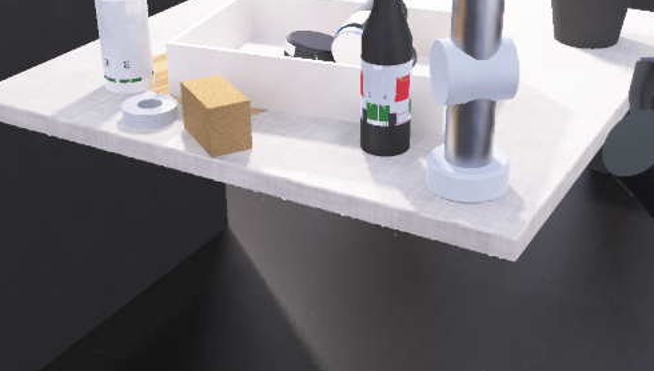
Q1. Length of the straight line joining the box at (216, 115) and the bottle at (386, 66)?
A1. 8.1 in.

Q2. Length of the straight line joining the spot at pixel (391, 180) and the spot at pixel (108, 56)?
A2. 17.9 in.

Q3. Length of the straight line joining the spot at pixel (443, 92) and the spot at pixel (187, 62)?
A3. 16.6 in.

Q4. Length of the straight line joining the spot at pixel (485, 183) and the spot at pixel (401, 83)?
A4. 6.4 in.

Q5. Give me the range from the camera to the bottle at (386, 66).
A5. 43.9 in.

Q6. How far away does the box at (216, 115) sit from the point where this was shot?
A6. 45.3 in.

